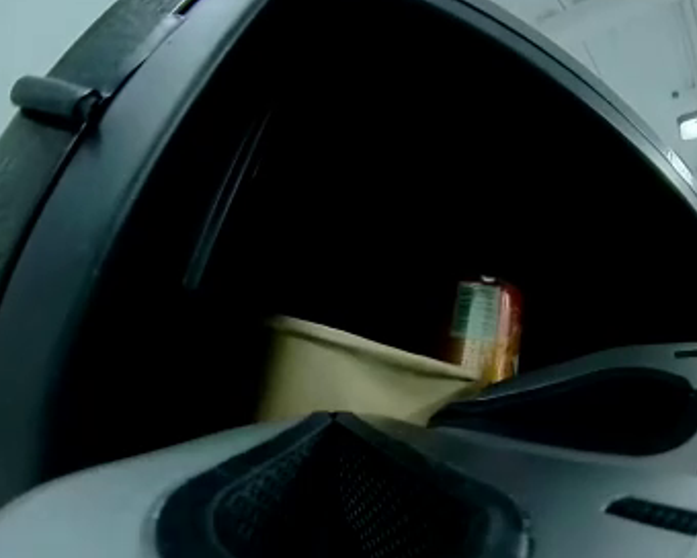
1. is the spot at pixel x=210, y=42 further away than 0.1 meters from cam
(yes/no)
no
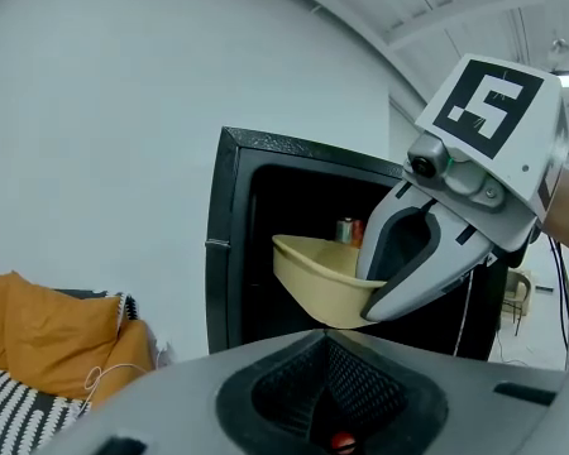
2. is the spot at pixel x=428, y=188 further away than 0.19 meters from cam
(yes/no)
no
